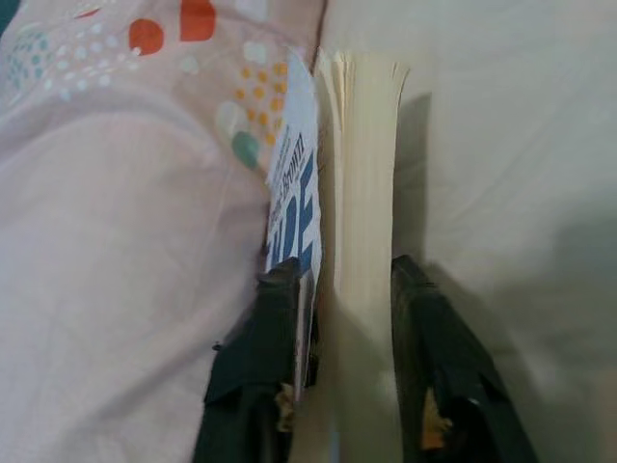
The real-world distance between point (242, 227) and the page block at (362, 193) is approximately 6in.
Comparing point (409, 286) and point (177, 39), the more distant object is point (177, 39).
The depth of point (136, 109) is 9in.
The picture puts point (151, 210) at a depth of 9in.
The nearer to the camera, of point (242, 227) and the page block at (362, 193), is the page block at (362, 193).
